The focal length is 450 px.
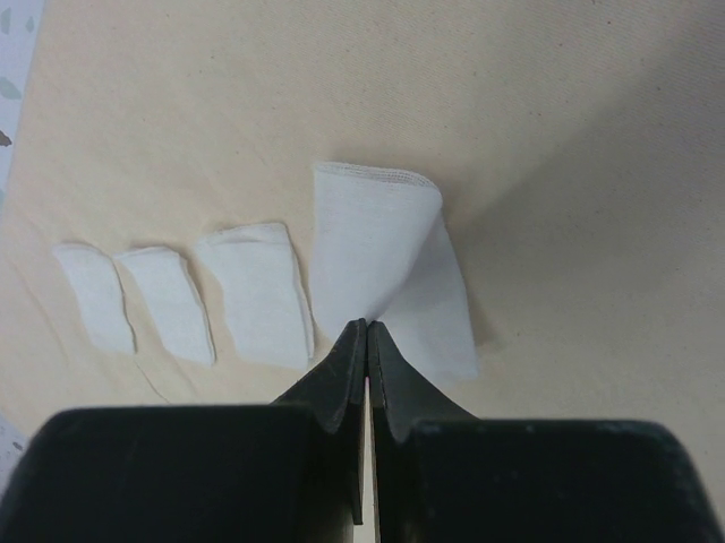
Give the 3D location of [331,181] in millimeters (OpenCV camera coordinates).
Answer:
(-15, -36, 165)

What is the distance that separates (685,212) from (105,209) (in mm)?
261

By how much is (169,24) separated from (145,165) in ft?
0.22

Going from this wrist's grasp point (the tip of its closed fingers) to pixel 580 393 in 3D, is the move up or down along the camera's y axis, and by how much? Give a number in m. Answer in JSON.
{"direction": "down", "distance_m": 0.024}

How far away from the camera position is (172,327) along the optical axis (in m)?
0.25

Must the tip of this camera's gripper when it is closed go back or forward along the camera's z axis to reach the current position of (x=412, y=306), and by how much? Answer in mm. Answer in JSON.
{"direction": "forward", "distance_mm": 21}

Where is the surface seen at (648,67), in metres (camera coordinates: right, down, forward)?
(0.072, -0.055, 0.114)

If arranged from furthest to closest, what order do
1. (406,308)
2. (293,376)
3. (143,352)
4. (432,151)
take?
(143,352)
(293,376)
(406,308)
(432,151)

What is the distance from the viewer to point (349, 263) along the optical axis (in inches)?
6.84

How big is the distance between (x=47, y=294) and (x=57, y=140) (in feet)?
0.42

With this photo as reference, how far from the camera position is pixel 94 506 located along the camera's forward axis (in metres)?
0.03

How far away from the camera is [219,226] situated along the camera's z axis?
20.6 cm

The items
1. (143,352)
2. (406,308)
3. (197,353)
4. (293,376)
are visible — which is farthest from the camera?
(143,352)

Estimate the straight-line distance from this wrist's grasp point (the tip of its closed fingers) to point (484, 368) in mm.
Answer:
54

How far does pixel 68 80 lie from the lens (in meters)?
0.21

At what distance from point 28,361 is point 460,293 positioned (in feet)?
1.29

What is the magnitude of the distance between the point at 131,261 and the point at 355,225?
0.15 meters

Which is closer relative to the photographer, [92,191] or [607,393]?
[607,393]

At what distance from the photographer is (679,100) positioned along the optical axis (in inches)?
4.49

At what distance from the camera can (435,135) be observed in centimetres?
14.5

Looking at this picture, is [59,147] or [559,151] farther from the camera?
[59,147]

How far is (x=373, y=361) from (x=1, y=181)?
0.994ft

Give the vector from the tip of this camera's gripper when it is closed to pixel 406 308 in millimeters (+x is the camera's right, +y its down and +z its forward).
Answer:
(15, -6, 23)

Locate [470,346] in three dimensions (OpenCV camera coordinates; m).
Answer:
(0.038, 0.026, 0.169)

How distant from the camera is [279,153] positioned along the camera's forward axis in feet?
0.57

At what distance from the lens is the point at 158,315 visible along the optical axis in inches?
10.07

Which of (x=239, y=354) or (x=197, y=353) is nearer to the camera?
(x=239, y=354)
